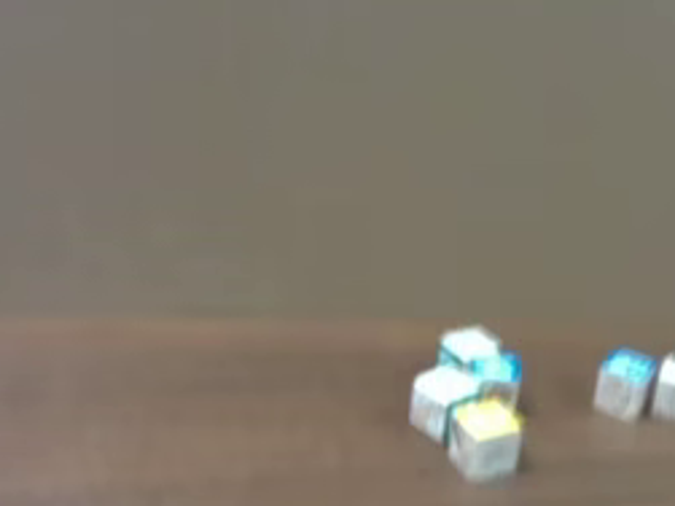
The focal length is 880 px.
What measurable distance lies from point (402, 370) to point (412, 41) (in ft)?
0.72

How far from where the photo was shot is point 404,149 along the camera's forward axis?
62.2 cm

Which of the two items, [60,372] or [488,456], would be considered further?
[60,372]

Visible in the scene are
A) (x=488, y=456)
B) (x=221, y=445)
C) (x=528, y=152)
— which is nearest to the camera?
(x=488, y=456)

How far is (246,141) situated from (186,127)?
1.46 inches

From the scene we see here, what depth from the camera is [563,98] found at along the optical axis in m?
0.61

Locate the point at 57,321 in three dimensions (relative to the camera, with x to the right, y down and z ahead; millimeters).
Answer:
(-184, 49, 649)

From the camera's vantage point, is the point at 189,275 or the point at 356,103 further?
the point at 189,275

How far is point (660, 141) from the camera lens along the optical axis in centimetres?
62.6

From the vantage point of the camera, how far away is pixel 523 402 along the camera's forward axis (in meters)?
0.56

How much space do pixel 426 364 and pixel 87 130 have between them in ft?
0.86

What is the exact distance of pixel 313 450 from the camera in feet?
1.67

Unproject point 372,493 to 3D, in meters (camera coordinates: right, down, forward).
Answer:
(0.019, 0.130, 0.472)

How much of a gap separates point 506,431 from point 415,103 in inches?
9.62

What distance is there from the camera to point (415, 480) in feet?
1.59

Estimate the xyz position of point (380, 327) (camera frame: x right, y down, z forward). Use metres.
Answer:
(0.033, 0.055, 0.660)

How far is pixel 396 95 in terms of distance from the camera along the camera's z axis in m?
0.61

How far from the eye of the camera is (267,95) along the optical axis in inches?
23.84

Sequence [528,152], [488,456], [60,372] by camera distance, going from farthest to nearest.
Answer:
1. [528,152]
2. [60,372]
3. [488,456]

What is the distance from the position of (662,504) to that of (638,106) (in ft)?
0.97

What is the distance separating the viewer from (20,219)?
0.63 meters

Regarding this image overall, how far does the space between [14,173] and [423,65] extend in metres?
0.27

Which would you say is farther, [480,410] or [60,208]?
[60,208]
